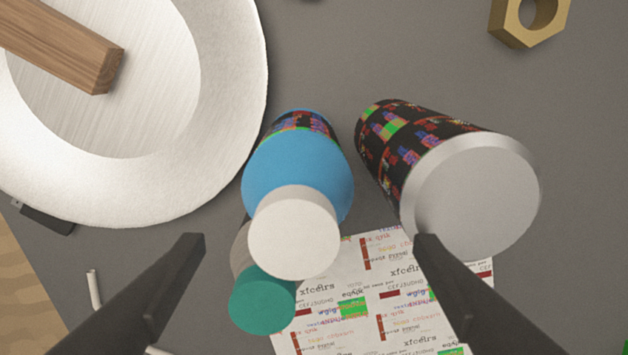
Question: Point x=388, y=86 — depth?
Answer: approx. 23.2 centimeters

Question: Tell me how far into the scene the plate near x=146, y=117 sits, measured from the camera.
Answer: approx. 23.1 centimeters

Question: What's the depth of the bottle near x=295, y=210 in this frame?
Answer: approx. 10.1 centimeters

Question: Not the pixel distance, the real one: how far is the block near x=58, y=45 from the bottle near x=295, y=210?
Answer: approx. 20.0 centimeters

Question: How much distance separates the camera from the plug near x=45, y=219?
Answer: approx. 25.1 centimeters

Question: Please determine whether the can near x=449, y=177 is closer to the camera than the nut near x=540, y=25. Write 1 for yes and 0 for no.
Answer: 1

